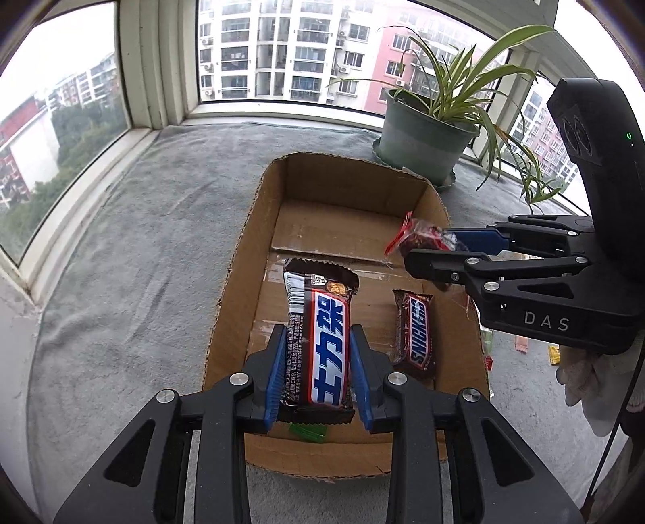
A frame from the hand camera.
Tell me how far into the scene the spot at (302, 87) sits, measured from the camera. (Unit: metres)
0.397 m
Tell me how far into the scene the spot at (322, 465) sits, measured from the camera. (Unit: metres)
0.098 m
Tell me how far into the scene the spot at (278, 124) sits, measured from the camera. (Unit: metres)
0.402 m
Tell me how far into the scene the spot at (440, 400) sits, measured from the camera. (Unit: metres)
0.066 m
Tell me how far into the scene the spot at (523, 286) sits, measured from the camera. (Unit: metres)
0.069 m
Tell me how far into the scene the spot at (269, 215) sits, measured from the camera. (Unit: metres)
0.221 m
